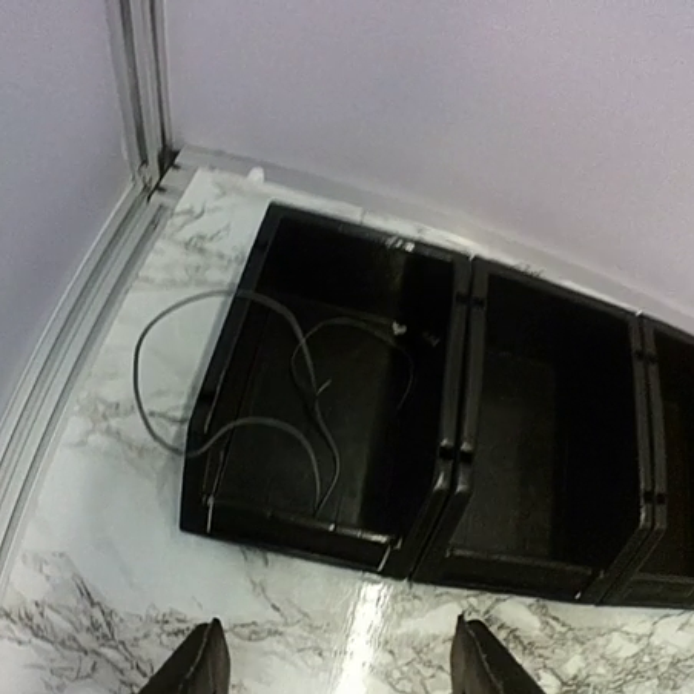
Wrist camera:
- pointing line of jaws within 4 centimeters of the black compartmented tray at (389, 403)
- Nope
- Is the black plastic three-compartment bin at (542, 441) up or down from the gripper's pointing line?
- Down
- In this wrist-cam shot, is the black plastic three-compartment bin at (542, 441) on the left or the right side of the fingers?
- Right
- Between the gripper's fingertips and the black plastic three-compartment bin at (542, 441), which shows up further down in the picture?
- The gripper's fingertips
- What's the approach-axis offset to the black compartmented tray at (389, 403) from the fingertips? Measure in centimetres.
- 23.0 centimeters
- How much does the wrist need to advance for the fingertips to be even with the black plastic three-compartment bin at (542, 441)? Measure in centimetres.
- 22.3 centimeters
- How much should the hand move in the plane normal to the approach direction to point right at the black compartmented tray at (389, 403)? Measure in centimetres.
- 3.3 centimeters right; 6.3 centimeters down
